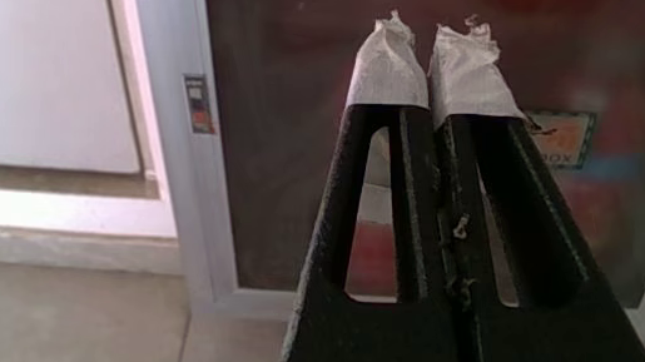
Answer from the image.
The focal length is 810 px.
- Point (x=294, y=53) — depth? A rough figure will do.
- approximately 81 centimeters
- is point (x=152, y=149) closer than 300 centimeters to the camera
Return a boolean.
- true
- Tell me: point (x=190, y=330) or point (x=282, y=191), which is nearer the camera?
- point (x=282, y=191)
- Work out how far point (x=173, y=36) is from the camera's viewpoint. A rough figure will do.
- approximately 81 centimeters
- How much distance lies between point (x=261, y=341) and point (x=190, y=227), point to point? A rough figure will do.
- approximately 34 centimeters
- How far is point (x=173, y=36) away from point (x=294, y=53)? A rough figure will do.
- approximately 12 centimeters
